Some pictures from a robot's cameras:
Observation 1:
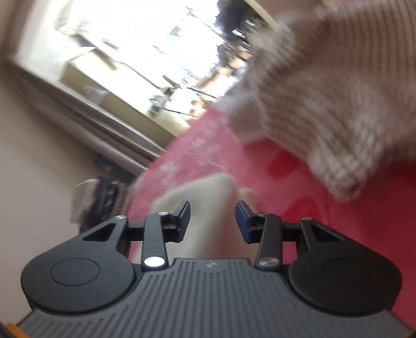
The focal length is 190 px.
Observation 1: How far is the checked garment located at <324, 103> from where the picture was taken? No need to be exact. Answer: About 0.16 m.
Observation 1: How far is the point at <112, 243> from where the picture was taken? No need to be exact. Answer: The depth is 0.06 m.
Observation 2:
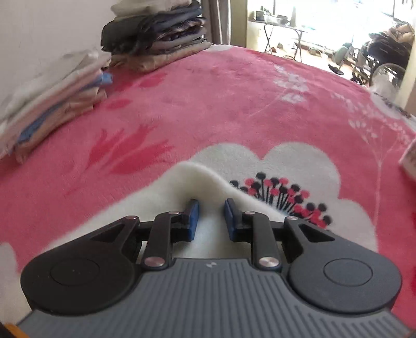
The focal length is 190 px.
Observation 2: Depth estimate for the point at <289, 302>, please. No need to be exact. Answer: Depth: 0.04 m.
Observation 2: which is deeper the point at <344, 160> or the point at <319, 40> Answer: The point at <319, 40>, I'd say.
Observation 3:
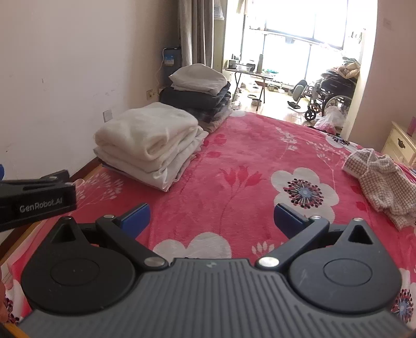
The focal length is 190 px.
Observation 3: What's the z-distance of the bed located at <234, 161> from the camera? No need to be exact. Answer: That's 0.67 m.
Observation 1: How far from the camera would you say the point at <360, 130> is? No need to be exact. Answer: The camera is 0.12 m from the point at <360, 130>.
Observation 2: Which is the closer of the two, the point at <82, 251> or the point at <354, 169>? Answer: The point at <82, 251>.
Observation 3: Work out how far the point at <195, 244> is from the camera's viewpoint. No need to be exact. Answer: It's about 0.41 m away.
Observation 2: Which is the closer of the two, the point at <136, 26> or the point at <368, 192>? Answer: It's the point at <368, 192>.
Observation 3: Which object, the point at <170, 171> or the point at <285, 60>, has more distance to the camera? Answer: The point at <285, 60> is the more distant one.
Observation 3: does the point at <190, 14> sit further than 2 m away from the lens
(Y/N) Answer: N
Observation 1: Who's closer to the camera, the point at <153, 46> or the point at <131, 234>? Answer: The point at <131, 234> is closest.
